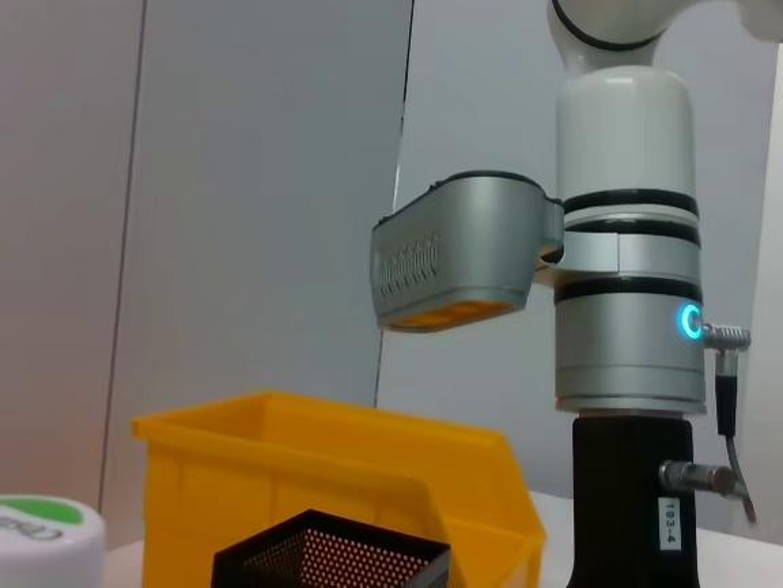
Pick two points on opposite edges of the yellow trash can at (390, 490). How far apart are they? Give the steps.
Actual size ~ 23.0 cm
Opposite edges: (146, 490), (526, 490)
Apparent size = 526 - 146 = 380 px
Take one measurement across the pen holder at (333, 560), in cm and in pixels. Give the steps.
Actual size ~ 9.3 cm
Opposite edges: (224, 549), (450, 549)
Apparent size = 450 - 224 = 226 px
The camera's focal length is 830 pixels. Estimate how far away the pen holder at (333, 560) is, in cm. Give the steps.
Depth = focal length * actual size / apparent size = 830 * 9.3 / 226 = 34.2 cm
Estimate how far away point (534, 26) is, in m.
0.927
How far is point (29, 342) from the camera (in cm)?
51.2
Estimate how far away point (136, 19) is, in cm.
57.2
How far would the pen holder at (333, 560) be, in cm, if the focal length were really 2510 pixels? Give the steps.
Depth = focal length * actual size / apparent size = 2510 * 9.3 / 226 = 103.3 cm
